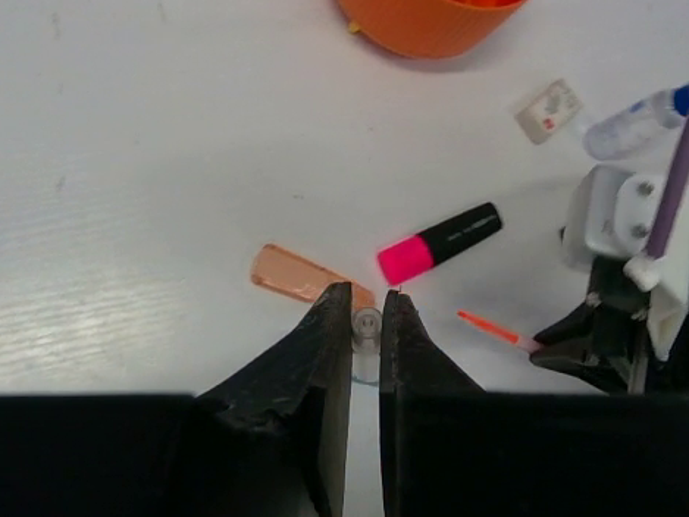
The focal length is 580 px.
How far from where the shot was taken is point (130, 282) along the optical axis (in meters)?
0.353

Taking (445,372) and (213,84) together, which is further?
(213,84)

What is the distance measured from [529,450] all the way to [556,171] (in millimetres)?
473

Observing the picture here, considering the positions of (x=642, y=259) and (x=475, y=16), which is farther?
(x=475, y=16)

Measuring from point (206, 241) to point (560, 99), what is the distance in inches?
11.99

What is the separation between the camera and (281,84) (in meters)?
0.404

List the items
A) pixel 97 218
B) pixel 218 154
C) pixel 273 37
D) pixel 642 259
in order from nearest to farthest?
pixel 642 259, pixel 97 218, pixel 218 154, pixel 273 37

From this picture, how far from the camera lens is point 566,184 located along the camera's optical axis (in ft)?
1.535

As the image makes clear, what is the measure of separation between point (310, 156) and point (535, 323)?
0.212 meters

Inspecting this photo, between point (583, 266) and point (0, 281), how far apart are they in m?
0.305

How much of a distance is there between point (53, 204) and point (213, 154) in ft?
0.320

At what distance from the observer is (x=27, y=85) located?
0.353 meters

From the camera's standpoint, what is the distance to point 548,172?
1.523 ft

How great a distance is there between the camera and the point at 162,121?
1.228ft

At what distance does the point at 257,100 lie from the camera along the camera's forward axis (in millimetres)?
396

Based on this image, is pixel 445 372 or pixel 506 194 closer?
pixel 445 372

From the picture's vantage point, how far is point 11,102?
0.349 metres

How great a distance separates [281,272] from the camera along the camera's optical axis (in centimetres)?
36.9

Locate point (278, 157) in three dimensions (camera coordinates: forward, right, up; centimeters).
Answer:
(39.4, -4.4, 6.8)

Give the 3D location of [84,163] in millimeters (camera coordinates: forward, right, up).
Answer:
(356, -155, 57)

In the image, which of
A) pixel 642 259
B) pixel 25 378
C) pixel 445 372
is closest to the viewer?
pixel 445 372

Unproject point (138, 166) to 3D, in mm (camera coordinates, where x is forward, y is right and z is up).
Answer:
(365, -127, 57)

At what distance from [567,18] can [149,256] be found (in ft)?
1.351
